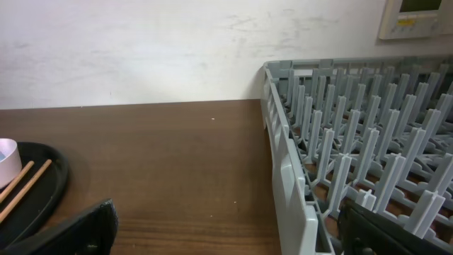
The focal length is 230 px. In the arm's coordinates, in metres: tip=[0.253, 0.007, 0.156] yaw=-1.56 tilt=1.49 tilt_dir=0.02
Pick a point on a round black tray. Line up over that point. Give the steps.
Round black tray: at (27, 218)
Where the gripper would land: below the picture
Error right in the picture ≈ -0.276 m
Error up in the picture ≈ 0.136 m
Picture right, in the arm's axes = (cos(yaw), sin(yaw)) = (cos(-1.56), sin(-1.56)) = (0.011, -1.000)
Picture up, in the arm's axes = (-sin(yaw), cos(yaw)) = (1.000, 0.011)
Move = error right * picture right + error up * picture up = -0.276 * (0.011, -1.000) + 0.136 * (1.000, 0.011) = (0.133, 0.277) m
Target = tip + move = (0.253, 0.007) + (0.133, 0.277) = (0.386, 0.284) m
Distance to move = sqrt(0.133^2 + 0.277^2) = 0.307 m
Lined up to begin with (within 0.02 m)? 0.307 >= 0.02, so no
